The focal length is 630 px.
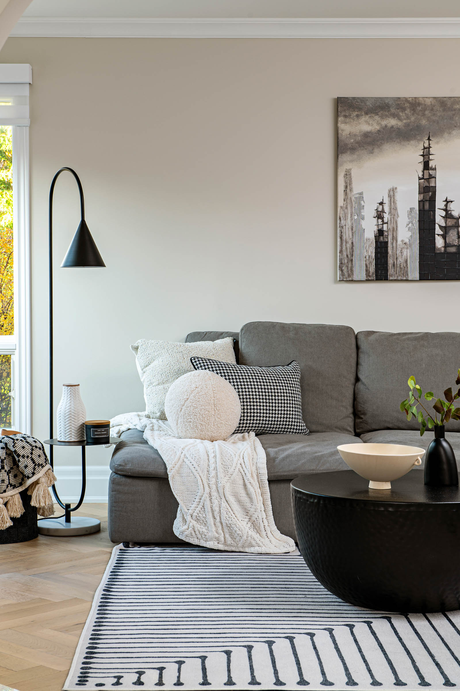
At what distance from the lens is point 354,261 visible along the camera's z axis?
3682mm

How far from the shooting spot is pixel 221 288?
3.69m

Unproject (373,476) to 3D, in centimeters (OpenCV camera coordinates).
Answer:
(44, 40, 195)

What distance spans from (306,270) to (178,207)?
0.83 meters

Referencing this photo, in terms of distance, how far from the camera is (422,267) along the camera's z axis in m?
3.69

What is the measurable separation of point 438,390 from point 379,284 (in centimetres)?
79

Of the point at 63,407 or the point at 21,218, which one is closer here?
the point at 63,407

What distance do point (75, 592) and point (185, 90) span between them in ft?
9.09

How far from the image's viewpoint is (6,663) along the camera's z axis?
1659mm

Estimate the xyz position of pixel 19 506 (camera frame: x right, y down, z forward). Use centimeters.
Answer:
(-93, 71, 278)

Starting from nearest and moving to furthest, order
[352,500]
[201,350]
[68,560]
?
[352,500]
[68,560]
[201,350]

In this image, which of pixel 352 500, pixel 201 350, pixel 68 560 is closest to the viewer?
pixel 352 500

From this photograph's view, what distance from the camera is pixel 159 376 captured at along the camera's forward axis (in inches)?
126

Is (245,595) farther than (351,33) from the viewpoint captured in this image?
No

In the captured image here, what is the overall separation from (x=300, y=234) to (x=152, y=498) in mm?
1822

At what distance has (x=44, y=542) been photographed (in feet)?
9.24

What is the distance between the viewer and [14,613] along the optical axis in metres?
2.00

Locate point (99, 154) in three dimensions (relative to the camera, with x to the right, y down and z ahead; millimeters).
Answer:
(-750, -1103, 3650)

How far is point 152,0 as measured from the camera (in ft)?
11.1

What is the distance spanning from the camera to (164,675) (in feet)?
5.12

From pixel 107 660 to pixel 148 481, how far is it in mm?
1025

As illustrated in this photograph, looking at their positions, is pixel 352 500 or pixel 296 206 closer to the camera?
pixel 352 500

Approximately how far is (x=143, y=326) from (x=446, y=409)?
2031mm
